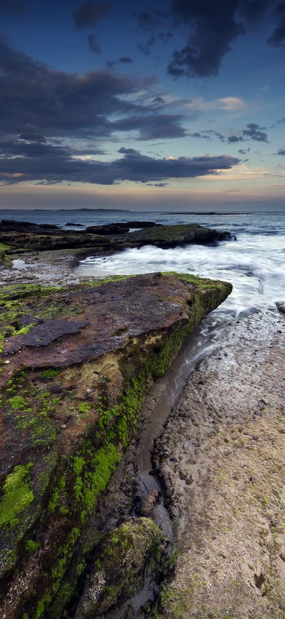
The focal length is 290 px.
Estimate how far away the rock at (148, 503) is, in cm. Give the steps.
Opposite edges: (157, 490), (142, 515)
Actual span ≈ 27.9 cm
Apparent span = √((157 − 142)² + (515 − 490)²) = 29 px
Depth = focal length × actual span / apparent span = 290 × 27.9 / 29 = 279.0 cm
